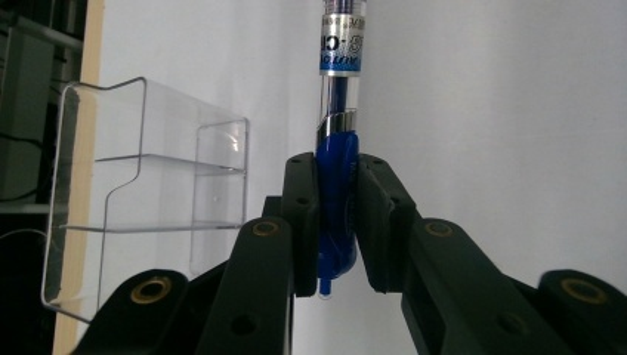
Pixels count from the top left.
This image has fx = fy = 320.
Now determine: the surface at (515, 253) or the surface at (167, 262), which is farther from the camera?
The surface at (167, 262)
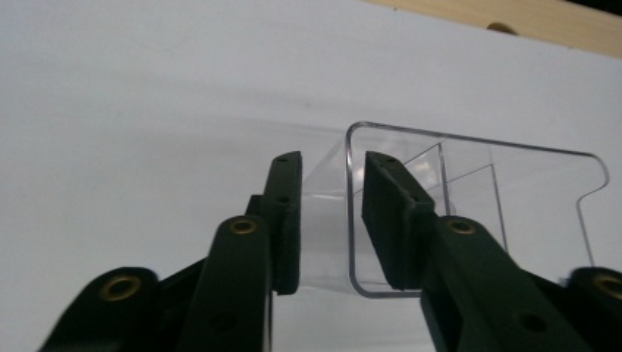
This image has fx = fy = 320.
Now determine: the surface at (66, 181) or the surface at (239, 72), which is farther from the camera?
The surface at (239, 72)
